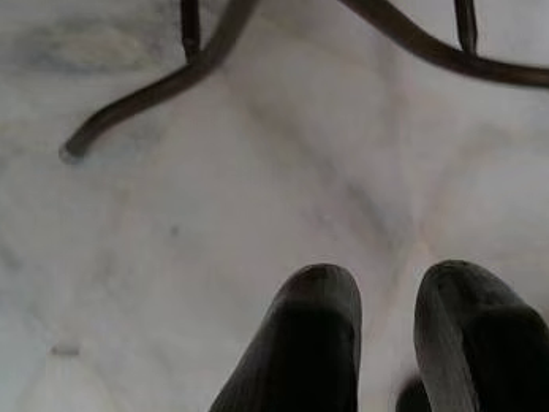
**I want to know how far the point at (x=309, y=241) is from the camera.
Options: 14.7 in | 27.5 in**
27.5 in

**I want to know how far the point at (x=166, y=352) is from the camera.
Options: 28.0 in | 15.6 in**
28.0 in

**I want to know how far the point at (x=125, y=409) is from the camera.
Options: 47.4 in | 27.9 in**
27.9 in

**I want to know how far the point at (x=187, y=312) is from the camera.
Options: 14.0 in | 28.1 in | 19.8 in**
28.1 in

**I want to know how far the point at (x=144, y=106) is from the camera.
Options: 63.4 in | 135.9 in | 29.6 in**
29.6 in

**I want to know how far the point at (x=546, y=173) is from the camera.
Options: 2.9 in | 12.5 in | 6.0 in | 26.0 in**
26.0 in

